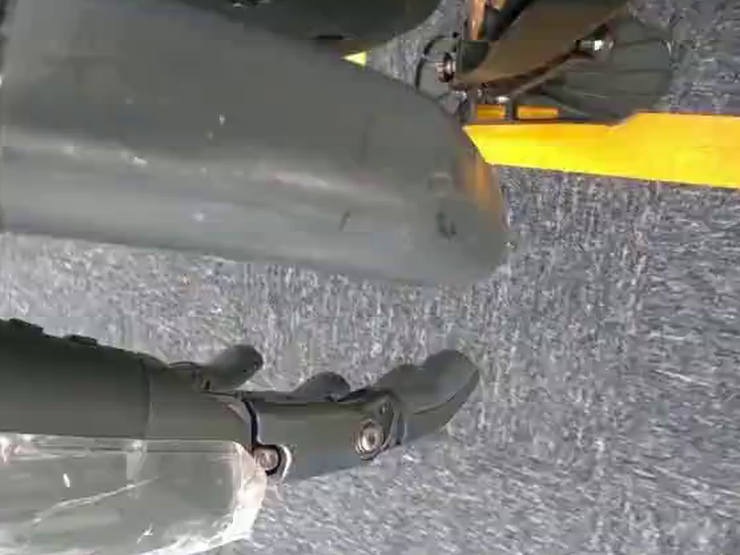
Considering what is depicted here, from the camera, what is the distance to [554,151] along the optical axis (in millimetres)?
343

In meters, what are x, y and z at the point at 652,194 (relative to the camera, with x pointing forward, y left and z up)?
(0.326, -0.152, 0.045)

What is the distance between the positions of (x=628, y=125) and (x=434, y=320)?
6.31 inches

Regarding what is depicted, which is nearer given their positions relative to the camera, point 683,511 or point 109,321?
point 683,511

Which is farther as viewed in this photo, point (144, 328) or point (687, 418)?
point (144, 328)

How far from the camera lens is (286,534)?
1.490 ft

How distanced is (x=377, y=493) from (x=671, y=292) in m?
0.233

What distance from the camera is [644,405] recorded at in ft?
1.092

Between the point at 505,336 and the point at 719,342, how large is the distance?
0.111 meters

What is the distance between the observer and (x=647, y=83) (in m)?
0.315

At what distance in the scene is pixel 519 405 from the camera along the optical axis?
1.195 feet

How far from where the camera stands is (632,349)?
0.334 meters

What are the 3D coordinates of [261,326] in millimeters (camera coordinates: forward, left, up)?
(454, 87, -39)

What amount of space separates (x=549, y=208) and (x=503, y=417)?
132mm

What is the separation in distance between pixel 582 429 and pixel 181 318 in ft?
1.077

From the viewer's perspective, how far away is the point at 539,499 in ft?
1.186

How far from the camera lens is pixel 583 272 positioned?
0.344 metres

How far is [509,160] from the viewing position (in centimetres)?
35.8

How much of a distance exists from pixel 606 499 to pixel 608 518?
11mm

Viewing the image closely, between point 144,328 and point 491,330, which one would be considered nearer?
point 491,330

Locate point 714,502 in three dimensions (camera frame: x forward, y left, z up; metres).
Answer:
(0.319, -0.181, -0.119)
